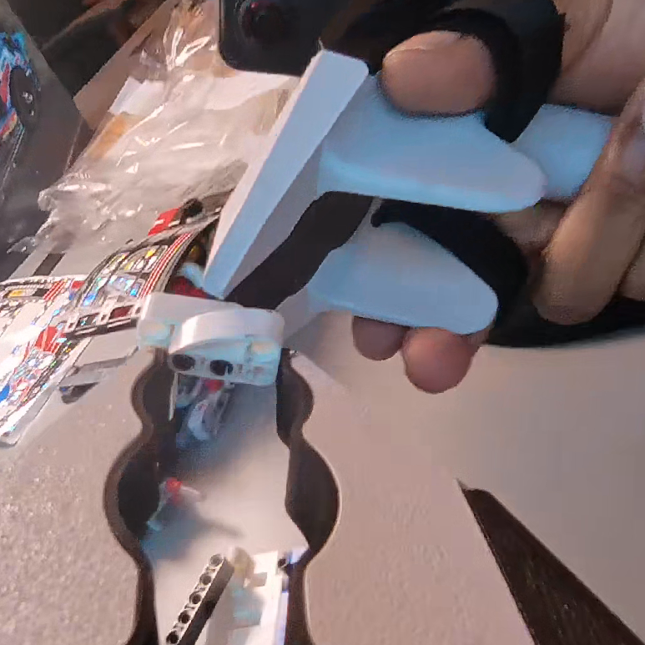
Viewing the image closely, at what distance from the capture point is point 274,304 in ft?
0.564

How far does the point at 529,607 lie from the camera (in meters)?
0.077

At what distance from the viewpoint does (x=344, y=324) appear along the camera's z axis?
1.187ft

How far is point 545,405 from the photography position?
27.0 centimetres

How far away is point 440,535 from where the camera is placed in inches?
3.42

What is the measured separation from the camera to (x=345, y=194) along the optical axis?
0.660 ft

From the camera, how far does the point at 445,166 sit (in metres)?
0.160

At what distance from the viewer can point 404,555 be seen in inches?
3.26
